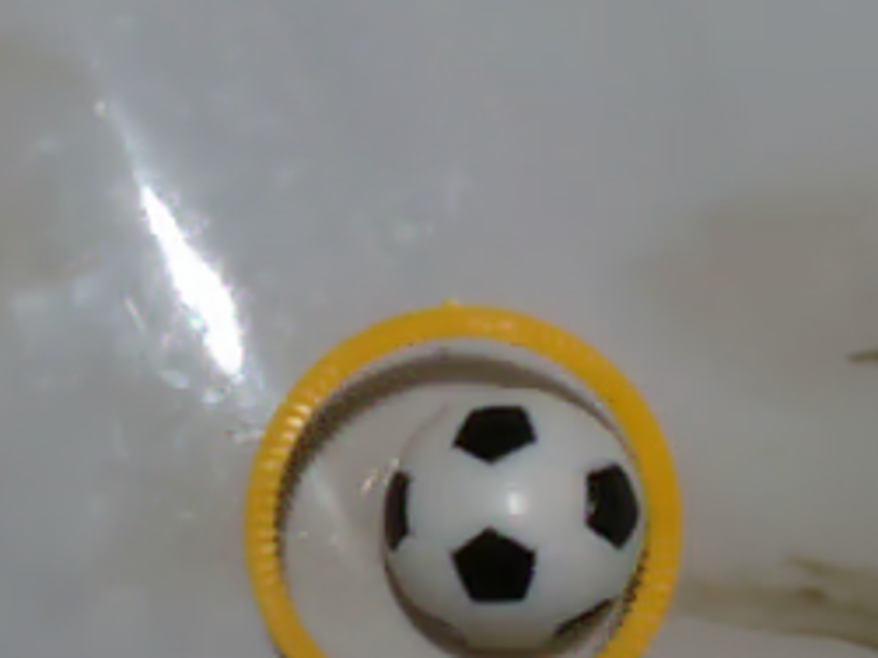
[request] What's the depth of the ball at (508,505) in this frame? Report lengths in cm.
[reply] 20.3
[request] Planning a pinch grasp: is the ball at (508,505) narrower than the 1.7 cm finger gap? (Y/N)
[reply] N.
